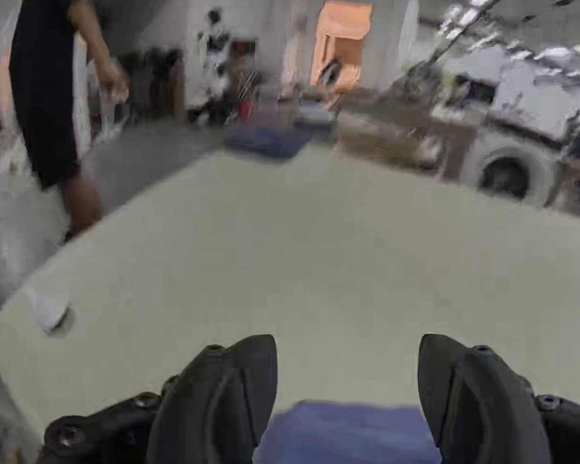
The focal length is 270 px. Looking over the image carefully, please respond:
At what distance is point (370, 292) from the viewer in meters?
0.46

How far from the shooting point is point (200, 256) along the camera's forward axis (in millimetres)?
509

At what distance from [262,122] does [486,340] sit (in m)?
3.98

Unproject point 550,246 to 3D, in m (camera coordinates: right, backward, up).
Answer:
(0.811, -0.571, -0.062)

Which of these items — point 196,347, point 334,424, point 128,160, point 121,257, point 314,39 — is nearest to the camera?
point 334,424

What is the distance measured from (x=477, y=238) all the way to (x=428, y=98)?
1.19 metres

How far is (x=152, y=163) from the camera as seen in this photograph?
254.5cm

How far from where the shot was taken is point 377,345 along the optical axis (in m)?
0.37

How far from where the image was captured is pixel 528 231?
2.103ft

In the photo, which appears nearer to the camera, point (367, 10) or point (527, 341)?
point (527, 341)

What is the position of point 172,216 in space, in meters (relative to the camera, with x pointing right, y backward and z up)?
(-0.283, -0.611, 0.034)

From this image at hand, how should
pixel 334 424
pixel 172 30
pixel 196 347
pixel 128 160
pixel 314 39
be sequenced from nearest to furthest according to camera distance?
pixel 334 424
pixel 196 347
pixel 128 160
pixel 172 30
pixel 314 39

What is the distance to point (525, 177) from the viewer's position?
3.810 feet

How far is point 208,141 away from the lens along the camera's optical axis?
304.7cm

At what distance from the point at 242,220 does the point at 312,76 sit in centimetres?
634.1

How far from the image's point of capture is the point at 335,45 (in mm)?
5237

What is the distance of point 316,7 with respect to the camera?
4801mm

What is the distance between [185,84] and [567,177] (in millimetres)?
5243

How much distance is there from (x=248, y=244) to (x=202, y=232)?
11.0cm

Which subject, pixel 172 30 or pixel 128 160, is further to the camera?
pixel 172 30

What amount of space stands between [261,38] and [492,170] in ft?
19.09

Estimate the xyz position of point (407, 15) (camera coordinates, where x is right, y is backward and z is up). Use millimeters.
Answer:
(2340, -4223, 4814)

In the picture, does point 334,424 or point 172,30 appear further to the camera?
point 172,30
